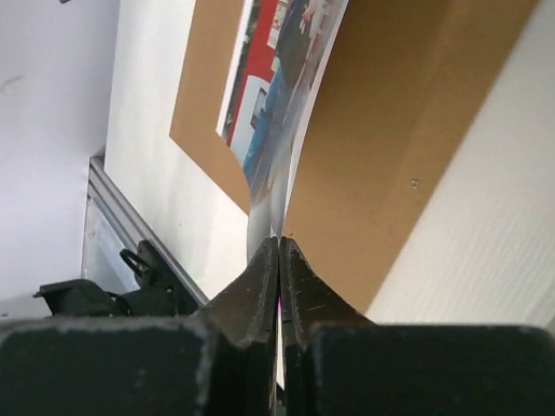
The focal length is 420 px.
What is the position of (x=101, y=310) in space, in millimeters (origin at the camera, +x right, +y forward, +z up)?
(-183, 439, -104)

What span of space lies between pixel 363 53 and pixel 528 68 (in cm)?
10.6

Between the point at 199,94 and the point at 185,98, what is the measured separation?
2.8cm

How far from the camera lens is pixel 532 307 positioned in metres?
0.24

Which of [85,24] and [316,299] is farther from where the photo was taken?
[85,24]

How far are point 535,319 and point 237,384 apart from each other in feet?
0.81

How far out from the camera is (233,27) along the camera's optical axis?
0.38 meters

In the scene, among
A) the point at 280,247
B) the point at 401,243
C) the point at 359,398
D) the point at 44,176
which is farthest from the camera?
the point at 44,176

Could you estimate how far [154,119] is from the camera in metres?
0.51

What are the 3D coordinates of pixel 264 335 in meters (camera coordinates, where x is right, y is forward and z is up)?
(-0.002, 0.068, -0.020)

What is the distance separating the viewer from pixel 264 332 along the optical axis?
0.234ft

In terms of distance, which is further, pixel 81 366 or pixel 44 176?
pixel 44 176

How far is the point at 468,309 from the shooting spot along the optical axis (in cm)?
26.6

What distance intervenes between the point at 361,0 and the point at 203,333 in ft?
0.97

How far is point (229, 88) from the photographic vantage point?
39.6cm

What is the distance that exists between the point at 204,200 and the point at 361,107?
22.0 centimetres

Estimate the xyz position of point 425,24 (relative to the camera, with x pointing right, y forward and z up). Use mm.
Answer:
(90, 254, 114)

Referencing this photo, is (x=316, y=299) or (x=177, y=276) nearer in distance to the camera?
(x=316, y=299)

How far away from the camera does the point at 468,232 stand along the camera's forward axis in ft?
0.85

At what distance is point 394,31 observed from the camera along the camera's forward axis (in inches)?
10.58

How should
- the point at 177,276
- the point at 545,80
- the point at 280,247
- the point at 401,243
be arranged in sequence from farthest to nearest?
the point at 177,276 → the point at 401,243 → the point at 545,80 → the point at 280,247

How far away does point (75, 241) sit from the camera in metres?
0.78

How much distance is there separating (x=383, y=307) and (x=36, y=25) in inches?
21.64
